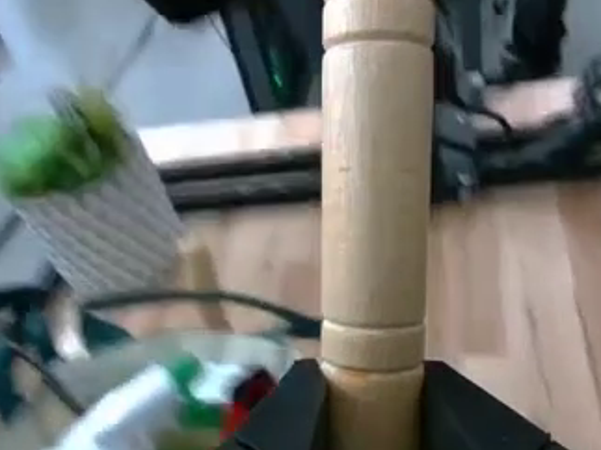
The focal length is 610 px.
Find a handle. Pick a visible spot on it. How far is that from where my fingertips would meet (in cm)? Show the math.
Where the fingertips would meet: pixel (368, 400), depth: about 11.0 cm
Handle: pixel (376, 17), depth: about 9.0 cm
Forward = object depth - fingertip depth = 9.0 - 11.0 = -2.0 cm
Right of the fingertips: about -0.1 cm
Down from the fingertips: about -6.1 cm
Distance = sqrt(forward^2 + right^2 + down^2) = sqrt((-2.0)^2 + (-0.1)^2 + (-6.1)^2) = 6.4 cm
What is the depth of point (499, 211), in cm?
57.0
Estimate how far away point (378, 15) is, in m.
0.09
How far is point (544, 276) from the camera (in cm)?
50.3
